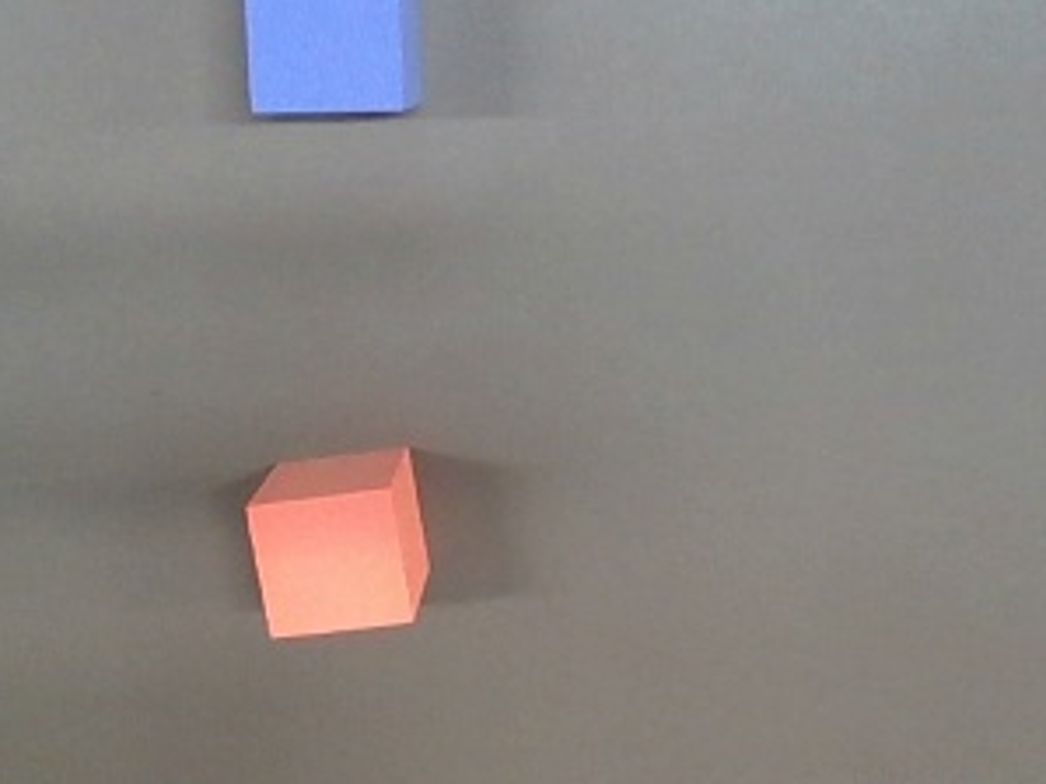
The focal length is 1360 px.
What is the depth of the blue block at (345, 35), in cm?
51.8
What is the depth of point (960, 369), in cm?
60.3
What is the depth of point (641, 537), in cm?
62.4
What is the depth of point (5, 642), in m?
0.643
